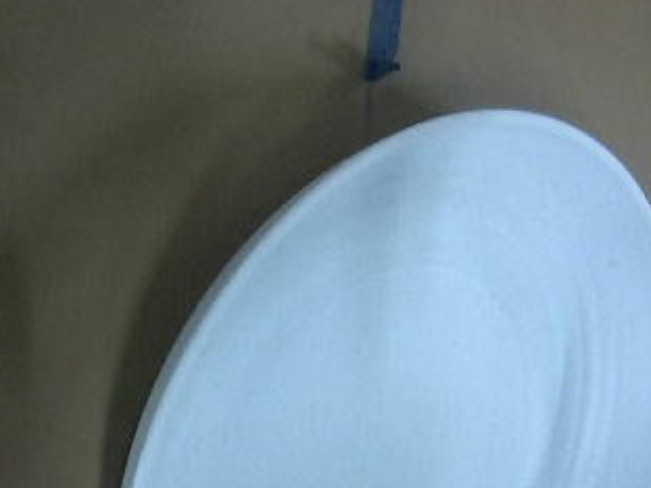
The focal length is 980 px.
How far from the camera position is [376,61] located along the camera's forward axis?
0.799 ft

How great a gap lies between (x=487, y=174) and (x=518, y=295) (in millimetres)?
46

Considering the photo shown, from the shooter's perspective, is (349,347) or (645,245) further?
(645,245)

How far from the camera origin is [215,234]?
0.744 feet

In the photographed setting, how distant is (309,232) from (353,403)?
0.054m

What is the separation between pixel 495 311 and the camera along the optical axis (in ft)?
0.942

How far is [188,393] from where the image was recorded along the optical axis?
0.226 metres

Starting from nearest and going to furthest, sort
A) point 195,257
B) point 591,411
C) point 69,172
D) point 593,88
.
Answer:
point 69,172 < point 195,257 < point 593,88 < point 591,411

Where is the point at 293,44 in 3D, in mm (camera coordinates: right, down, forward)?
(-8, -45, 227)

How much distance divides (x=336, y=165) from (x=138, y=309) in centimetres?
5.8

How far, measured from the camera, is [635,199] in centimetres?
28.9

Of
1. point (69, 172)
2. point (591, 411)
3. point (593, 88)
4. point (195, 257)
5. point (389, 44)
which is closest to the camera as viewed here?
point (69, 172)

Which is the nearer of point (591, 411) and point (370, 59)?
point (370, 59)

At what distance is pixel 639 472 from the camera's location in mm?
330

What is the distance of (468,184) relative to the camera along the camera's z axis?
0.258m

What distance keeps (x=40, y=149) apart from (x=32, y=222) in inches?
0.59

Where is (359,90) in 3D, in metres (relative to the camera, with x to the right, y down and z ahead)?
(0.008, -0.037, 0.243)

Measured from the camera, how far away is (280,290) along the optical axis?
0.235 metres

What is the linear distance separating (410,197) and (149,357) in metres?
0.078

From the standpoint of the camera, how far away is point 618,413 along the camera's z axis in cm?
32.1

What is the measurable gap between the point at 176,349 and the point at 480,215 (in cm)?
9.3

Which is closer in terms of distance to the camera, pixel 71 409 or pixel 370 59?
pixel 71 409

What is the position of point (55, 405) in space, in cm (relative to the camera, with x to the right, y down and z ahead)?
(-6.0, 3.6, 21.1)
